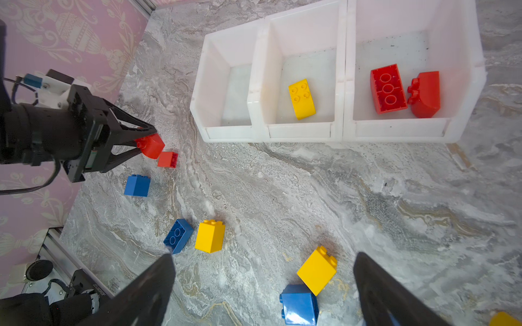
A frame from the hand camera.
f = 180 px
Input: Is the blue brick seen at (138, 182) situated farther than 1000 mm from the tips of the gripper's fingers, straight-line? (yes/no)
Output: No.
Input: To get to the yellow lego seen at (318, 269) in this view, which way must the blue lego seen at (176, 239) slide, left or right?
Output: Right.
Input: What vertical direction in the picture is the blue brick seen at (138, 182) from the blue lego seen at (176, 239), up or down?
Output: Up.
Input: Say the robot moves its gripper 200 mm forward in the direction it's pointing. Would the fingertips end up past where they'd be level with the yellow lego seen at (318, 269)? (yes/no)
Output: Yes.
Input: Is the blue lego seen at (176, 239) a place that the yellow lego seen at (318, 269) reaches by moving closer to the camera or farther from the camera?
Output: Farther.
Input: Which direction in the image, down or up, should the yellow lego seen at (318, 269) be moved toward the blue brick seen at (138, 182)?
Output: Up.
